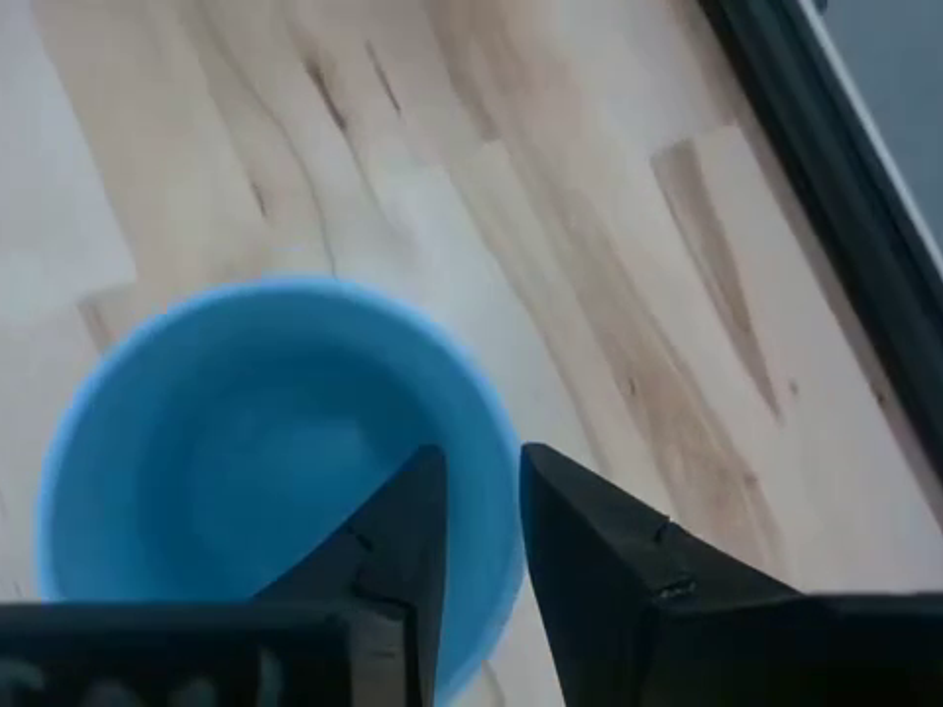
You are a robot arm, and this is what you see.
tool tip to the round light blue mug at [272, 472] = 9.1 centimetres
